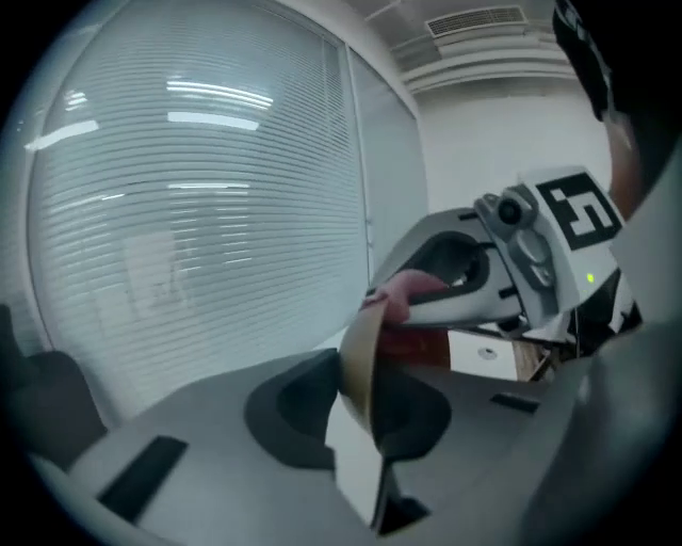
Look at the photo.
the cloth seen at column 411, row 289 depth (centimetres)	11.0
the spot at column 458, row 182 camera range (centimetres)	105.6
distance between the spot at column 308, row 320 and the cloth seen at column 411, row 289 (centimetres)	46.1
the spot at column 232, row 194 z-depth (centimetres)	32.0
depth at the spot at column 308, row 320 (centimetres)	51.6
